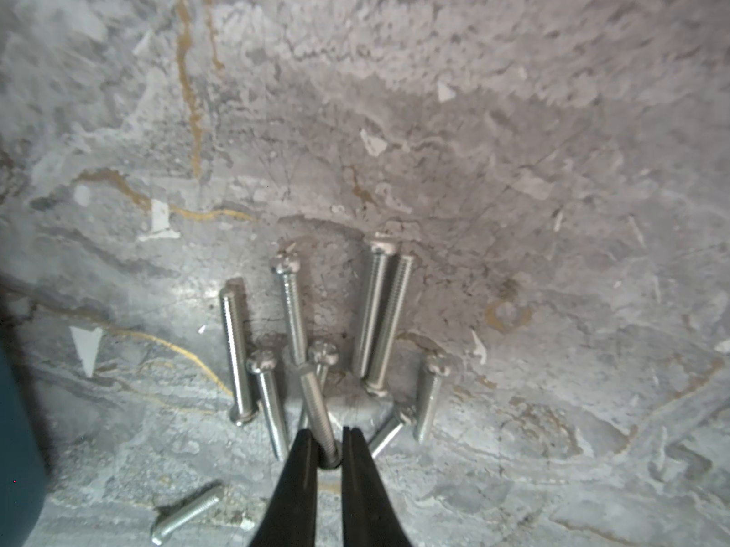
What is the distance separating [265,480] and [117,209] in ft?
0.34

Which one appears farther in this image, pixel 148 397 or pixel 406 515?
pixel 406 515

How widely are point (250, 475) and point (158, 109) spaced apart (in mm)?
120

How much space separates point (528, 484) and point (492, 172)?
4.68 inches

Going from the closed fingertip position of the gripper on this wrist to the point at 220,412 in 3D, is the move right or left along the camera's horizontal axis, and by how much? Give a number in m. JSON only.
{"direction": "left", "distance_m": 0.042}

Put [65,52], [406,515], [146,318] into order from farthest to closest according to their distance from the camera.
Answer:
1. [406,515]
2. [146,318]
3. [65,52]

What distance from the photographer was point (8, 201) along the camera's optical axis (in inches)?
2.84

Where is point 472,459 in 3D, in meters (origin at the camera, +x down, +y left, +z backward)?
(0.067, -0.041, -0.123)

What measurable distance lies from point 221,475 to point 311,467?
0.06m

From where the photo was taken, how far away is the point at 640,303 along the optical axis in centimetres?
10.4

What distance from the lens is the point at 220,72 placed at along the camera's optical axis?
0.07 m

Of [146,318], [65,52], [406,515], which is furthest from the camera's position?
[406,515]

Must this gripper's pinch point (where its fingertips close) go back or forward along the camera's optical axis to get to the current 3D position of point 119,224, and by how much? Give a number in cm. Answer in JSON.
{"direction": "back", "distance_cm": 1.8}

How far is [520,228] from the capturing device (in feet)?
0.30

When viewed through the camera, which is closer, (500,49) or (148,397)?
(500,49)

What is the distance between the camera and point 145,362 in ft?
0.31

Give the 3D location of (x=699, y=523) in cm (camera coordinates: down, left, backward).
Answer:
(10.1, -14.4, -15.0)

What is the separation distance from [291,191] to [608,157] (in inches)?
3.25

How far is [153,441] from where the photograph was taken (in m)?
0.11

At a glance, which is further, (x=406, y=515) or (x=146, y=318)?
(x=406, y=515)

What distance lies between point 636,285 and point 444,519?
112mm

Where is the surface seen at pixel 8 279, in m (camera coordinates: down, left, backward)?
(0.002, 0.104, -0.079)

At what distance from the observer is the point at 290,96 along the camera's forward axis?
0.07 metres

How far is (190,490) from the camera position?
0.12 meters

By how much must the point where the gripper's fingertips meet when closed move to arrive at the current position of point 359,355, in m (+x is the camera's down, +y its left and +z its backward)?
(-0.026, -0.007, -0.003)

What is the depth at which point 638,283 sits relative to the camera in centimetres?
10.1

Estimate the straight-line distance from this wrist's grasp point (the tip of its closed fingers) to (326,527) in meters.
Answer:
0.06
